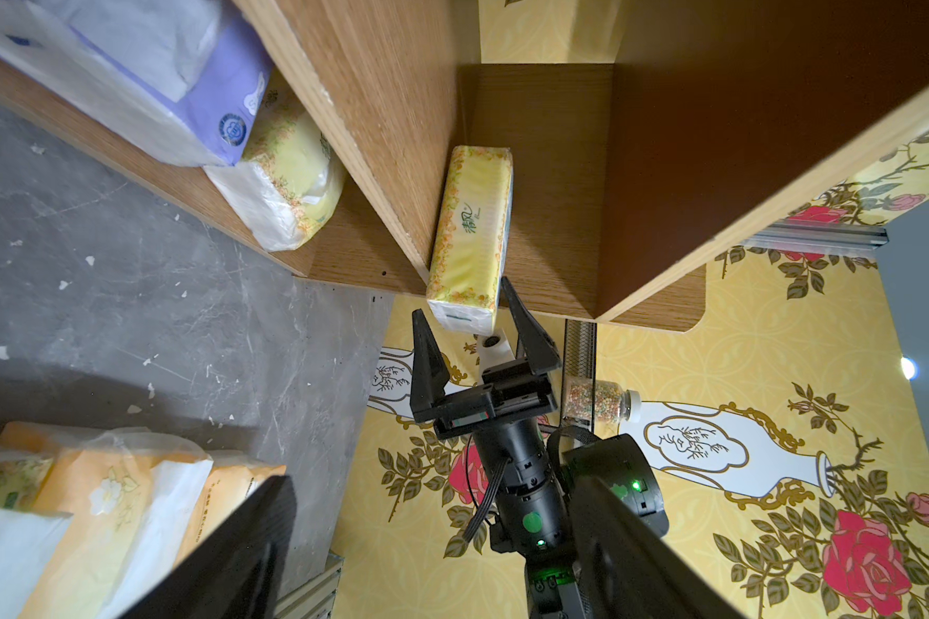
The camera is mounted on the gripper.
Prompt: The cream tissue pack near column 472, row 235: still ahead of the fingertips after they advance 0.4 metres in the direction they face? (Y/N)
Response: N

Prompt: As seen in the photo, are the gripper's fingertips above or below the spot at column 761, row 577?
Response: In the photo, the gripper's fingertips are above the spot at column 761, row 577.

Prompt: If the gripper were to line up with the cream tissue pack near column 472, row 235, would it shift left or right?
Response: The answer is right.

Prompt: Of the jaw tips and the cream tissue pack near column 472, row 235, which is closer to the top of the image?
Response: The cream tissue pack near column 472, row 235 is nearer the top of the image than the jaw tips.

